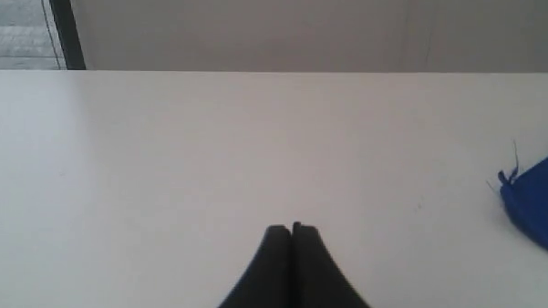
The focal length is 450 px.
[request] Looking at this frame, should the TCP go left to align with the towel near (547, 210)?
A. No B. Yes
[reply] A
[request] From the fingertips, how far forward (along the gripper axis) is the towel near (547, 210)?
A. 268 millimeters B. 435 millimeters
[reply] A
